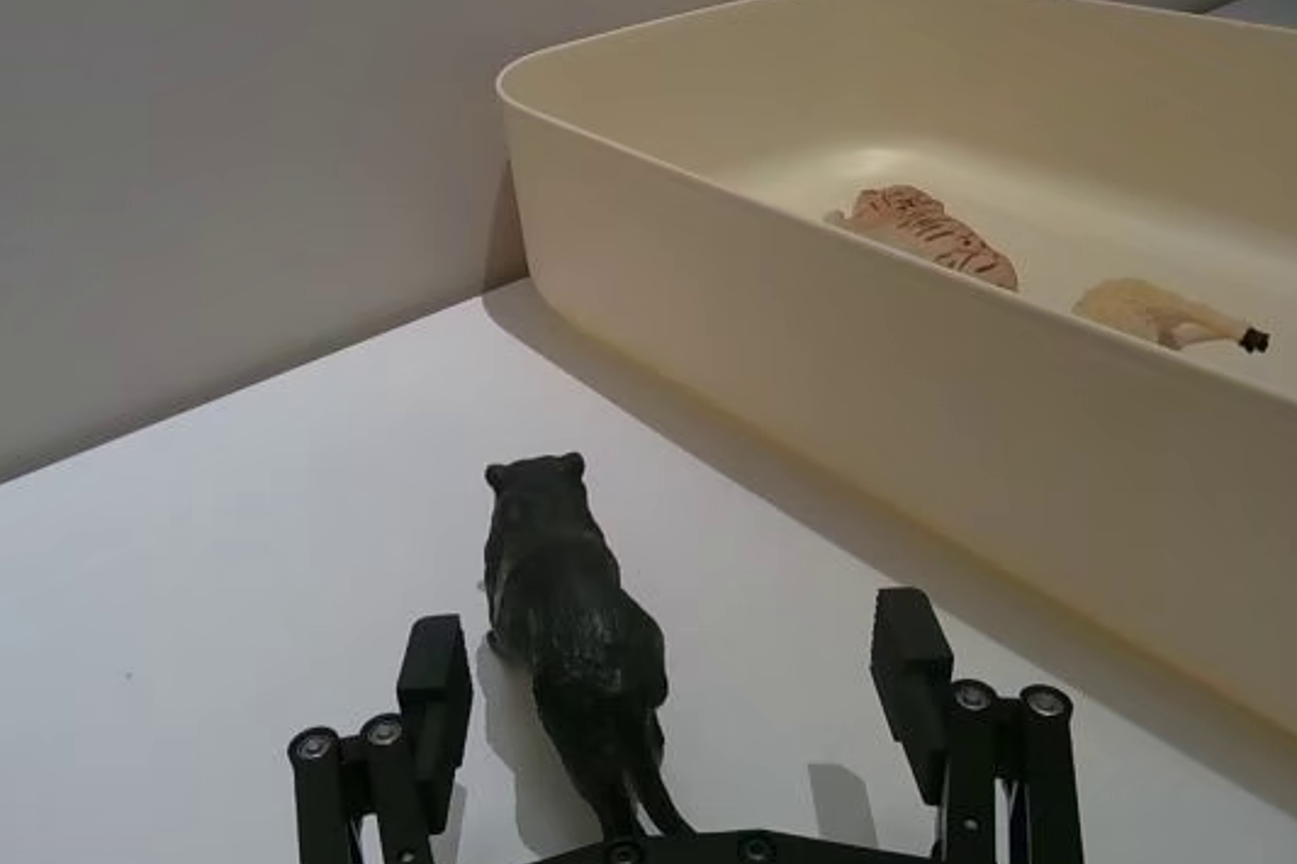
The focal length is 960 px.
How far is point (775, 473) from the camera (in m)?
0.27
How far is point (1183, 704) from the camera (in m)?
0.21
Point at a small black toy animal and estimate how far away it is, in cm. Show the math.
Position in the image: (563, 616)
Opposite edges: (530, 675), (650, 621)
Span in the image = sqrt((650 - 530)**2 + (675 - 621)**2) = 132 px
Real span ~ 2.3 cm
Depth = focal length * real span / span in the image = 960 * 2.3 / 132 = 16.7 cm
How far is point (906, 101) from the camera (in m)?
0.44
